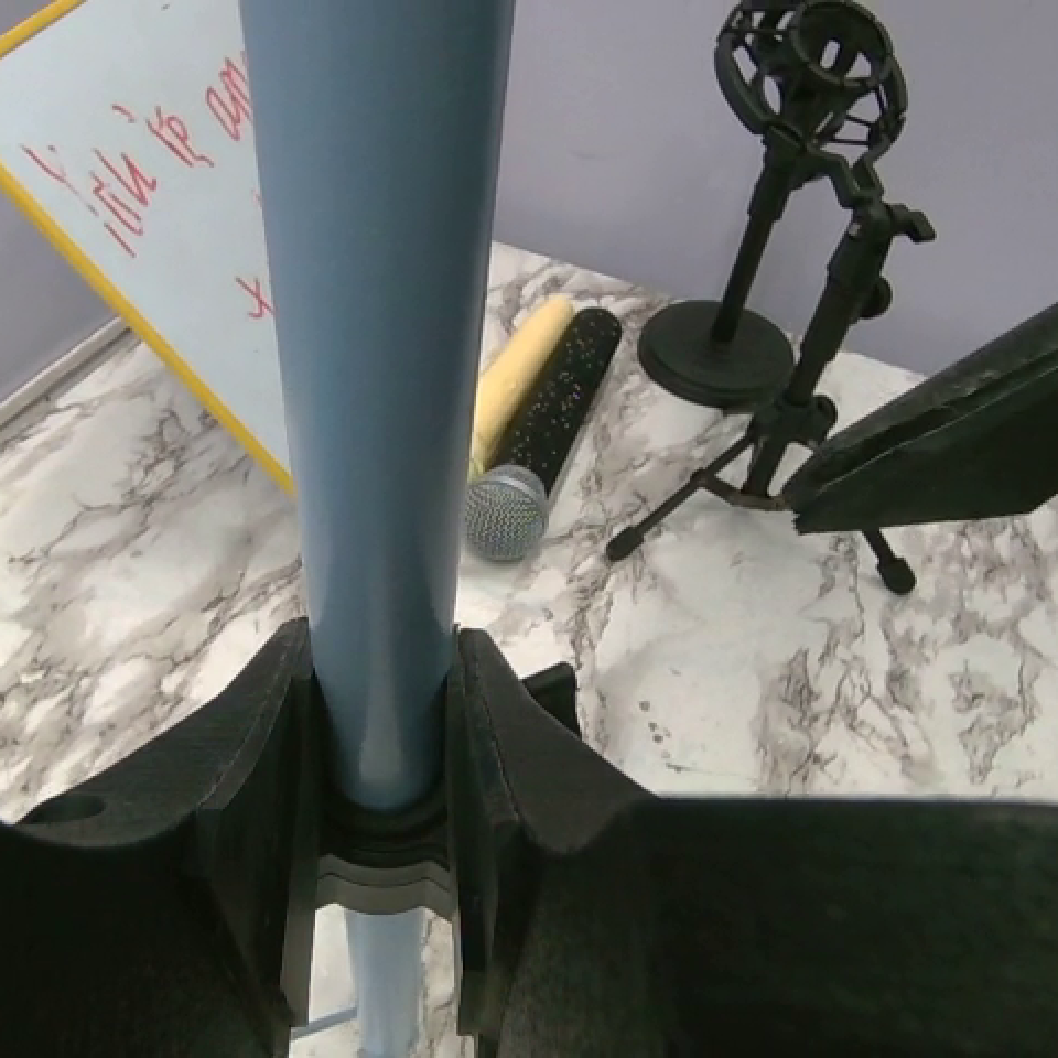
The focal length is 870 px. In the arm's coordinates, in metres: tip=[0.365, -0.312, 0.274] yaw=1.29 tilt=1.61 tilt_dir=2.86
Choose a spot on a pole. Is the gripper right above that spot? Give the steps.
Pole: at (380, 93)
Spot straight below the gripper: (383, 1028)
Offset right in the image ≈ 0.000 m
Offset up in the image ≈ -0.024 m, ignoring height (the point only appears above the landing spot because of the viewpoint)
Image right, in the arm's axes = (cos(yaw), sin(yaw)) = (cos(1.29), sin(1.29)) = (0.277, 0.961)
Image up, in the arm's axes = (-sin(yaw), cos(yaw)) = (-0.961, 0.277)
Move = offset right × image right + offset up × image up = 0.000 × (0.277, 0.961) + (-0.024) × (-0.961, 0.277) = (0.023, -0.007) m
Goal = tip + move = (0.365, -0.312) + (0.023, -0.007) = (0.388, -0.319) m
Length of the move = √(0.023² + (-0.007)²) = 0.024 m
Lined up (within 0.02 m)? 0.024 ≥ 0.02, so no
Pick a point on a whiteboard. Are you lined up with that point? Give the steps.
Whiteboard: at (104, 111)
Spot straight below the gripper: (383, 1028)
Offset right in the image ≈ -0.143 m
Offset up in the image ≈ 0.338 m
Image right, in the arm's axes = (cos(yaw), sin(yaw)) = (cos(1.29), sin(1.29)) = (0.277, 0.961)
Image up, in the arm's axes = (-sin(yaw), cos(yaw)) = (-0.961, 0.277)
Move = offset right × image right + offset up × image up = -0.143 × (0.277, 0.961) + 0.338 × (-0.961, 0.277) = (-0.364, -0.044) m
Goal = tip + move = (0.365, -0.312) + (-0.364, -0.044) = (0.001, -0.356) m
Length of the move = √((-0.364)² + (-0.044)²) = 0.367 m
Lined up (within 0.02 m)? 0.367 ≥ 0.02, so no
